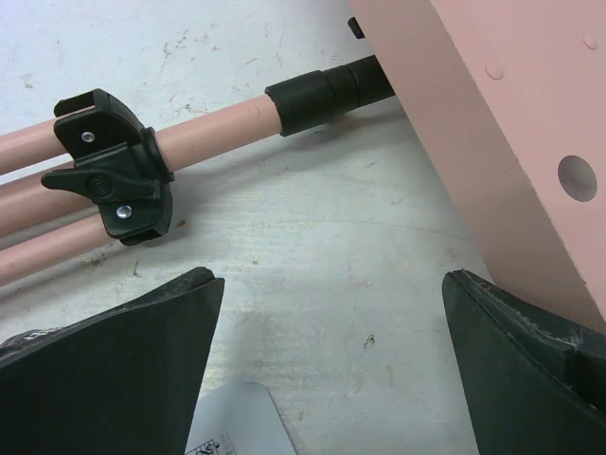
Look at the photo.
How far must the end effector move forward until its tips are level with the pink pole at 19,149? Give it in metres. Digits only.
0.039
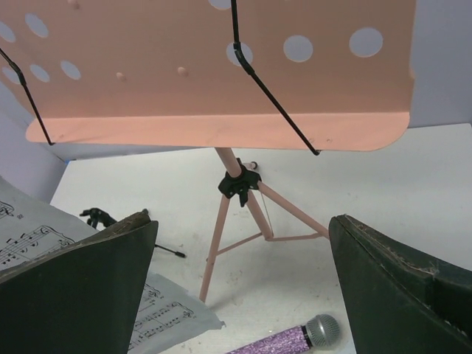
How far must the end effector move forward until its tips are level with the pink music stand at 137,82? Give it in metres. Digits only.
0.164
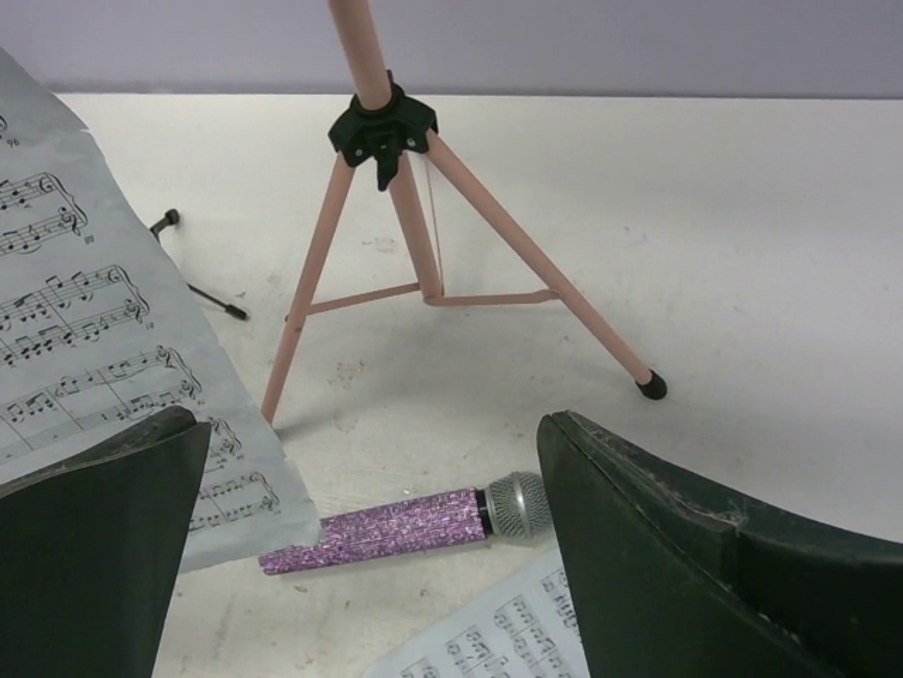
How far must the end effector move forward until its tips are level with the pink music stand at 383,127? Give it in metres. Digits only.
0.229
